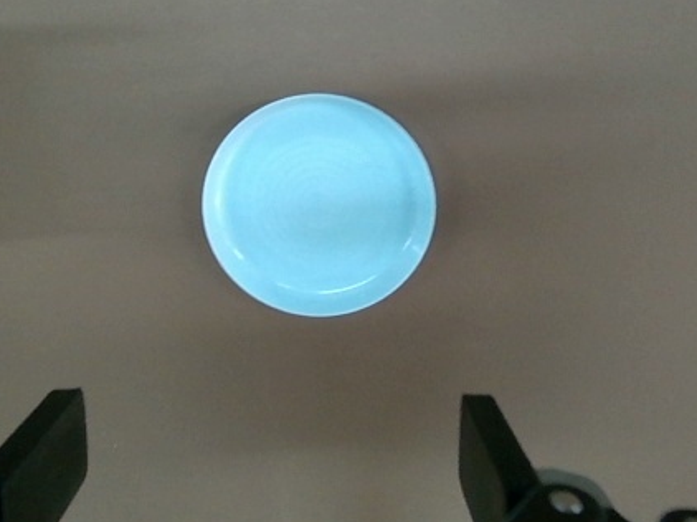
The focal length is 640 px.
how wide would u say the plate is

18.9 cm.

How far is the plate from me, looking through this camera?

52.8 cm.

